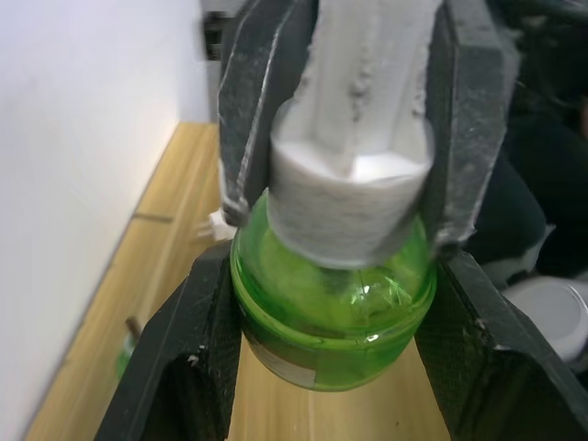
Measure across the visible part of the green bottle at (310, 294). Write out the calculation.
Physical size ≈ 3.7 cm
Edges: (233, 281), (425, 315)
Size in the image = √((425 − 233)² + (315 − 281)²) = 195 px
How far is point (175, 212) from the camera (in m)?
0.402
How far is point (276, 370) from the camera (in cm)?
7.5
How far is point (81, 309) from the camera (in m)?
0.291
